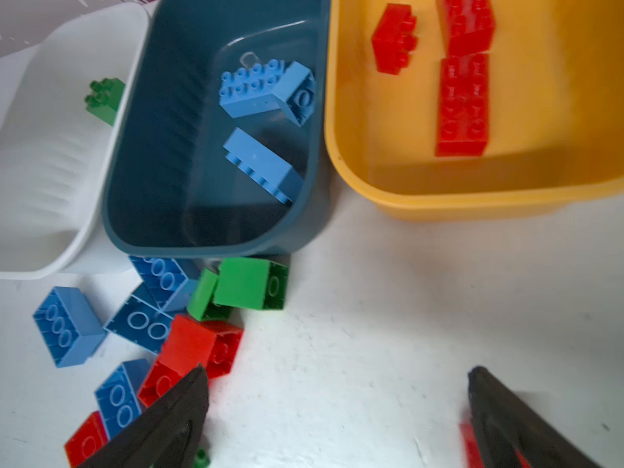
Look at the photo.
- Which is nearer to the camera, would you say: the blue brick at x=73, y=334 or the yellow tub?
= yellow tub
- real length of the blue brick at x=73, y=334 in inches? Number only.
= 2.8
